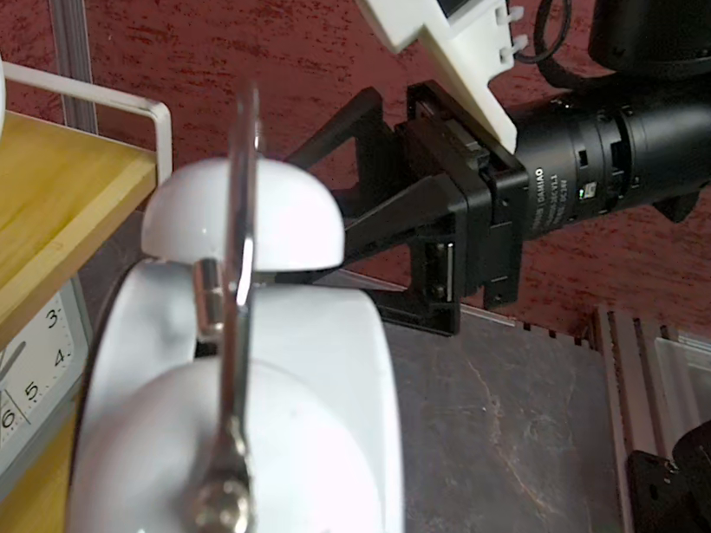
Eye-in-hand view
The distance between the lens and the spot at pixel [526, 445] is 24.8 inches.
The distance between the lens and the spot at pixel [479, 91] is 10.1 inches.
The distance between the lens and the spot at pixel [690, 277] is 30.7 inches.
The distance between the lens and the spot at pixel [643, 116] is 11.2 inches.
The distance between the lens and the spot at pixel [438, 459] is 23.3 inches.
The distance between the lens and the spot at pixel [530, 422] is 25.7 inches.
